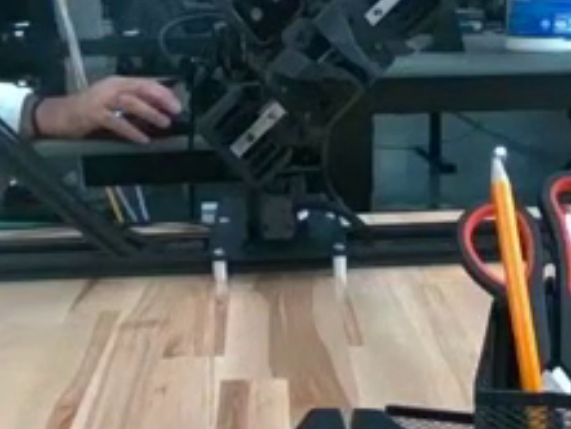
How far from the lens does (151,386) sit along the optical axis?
0.529 metres

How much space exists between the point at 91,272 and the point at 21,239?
0.326ft

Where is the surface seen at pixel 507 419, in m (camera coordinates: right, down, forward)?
(0.085, 0.078, 0.314)

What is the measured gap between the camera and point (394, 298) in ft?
2.209

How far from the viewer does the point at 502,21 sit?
1.242 meters

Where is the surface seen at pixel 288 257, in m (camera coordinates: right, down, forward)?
(0.002, 0.039, 0.735)

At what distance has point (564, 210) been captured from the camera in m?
0.379

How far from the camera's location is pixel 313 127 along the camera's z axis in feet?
1.948

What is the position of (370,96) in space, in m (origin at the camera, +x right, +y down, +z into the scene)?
(0.102, -0.138, 1.023)

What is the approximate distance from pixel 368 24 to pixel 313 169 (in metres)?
0.222

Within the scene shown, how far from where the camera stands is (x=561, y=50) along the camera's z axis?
1114 mm

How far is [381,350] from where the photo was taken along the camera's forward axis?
581mm

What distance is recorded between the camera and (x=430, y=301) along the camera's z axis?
2.181 ft

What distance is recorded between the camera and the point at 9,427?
1.571ft
